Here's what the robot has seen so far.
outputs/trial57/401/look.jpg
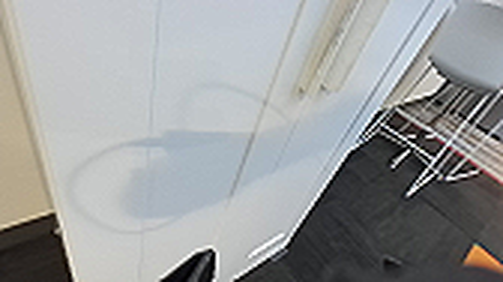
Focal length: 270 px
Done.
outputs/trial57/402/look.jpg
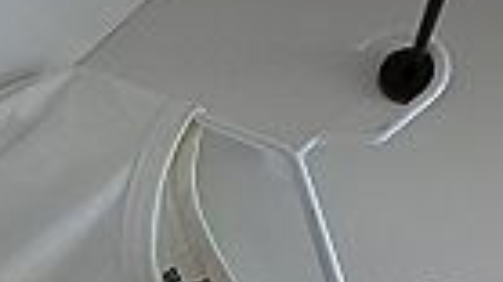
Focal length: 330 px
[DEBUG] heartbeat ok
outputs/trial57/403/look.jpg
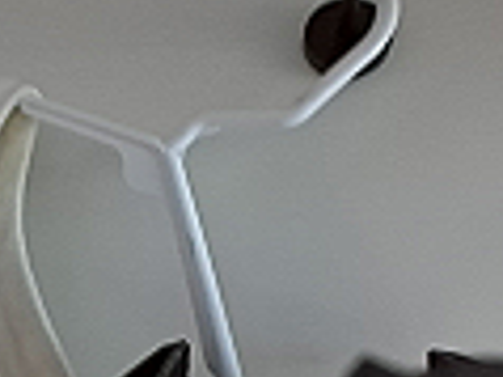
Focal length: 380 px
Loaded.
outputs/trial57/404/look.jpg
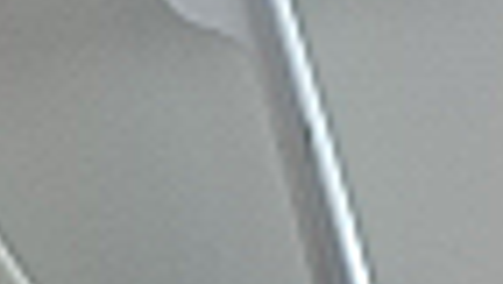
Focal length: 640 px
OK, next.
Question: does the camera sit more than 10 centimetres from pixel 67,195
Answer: yes

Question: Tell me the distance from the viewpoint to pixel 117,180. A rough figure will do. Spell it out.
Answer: seventeen centimetres

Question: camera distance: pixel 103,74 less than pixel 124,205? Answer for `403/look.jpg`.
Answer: no

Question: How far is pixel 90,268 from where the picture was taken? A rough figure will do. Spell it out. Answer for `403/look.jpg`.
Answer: nineteen centimetres

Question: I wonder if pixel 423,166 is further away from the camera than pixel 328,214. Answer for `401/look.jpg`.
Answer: yes

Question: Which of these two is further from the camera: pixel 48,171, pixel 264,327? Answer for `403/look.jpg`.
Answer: pixel 48,171

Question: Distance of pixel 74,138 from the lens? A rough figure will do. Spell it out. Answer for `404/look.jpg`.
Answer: seventeen centimetres

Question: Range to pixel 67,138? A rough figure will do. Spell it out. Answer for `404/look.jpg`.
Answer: seventeen centimetres

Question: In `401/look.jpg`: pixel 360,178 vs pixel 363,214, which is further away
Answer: pixel 360,178

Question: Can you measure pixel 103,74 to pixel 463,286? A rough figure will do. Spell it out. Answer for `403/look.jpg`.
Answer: twenty-three centimetres

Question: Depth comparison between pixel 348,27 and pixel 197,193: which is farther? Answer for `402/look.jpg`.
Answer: pixel 348,27

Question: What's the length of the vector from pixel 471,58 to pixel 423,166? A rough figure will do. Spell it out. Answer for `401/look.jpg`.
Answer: eighty-four centimetres

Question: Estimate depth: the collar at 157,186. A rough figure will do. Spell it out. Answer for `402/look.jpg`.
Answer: twenty-four centimetres

